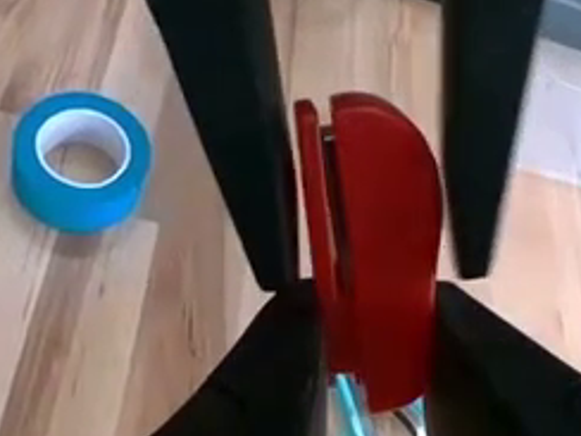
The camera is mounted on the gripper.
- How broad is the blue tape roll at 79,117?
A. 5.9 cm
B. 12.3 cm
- A
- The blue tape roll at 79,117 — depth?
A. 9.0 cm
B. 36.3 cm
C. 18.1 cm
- B
